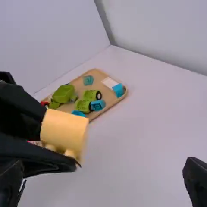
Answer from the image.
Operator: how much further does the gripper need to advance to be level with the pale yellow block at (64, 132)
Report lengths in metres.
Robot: 0.03 m
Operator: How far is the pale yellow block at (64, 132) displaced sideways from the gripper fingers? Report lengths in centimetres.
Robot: left 3 cm
